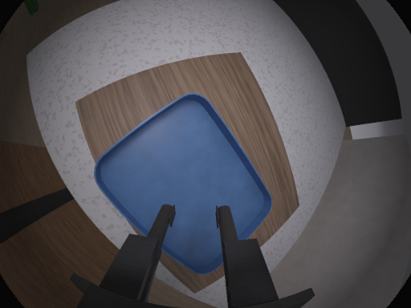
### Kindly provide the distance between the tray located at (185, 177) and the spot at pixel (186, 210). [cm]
~5.8 cm

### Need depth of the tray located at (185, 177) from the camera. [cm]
~24.3 cm

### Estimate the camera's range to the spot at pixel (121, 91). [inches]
~8.2 in

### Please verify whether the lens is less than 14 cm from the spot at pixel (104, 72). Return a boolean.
false

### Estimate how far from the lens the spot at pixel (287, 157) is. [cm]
~34.7 cm

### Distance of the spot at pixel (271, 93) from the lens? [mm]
~340 mm

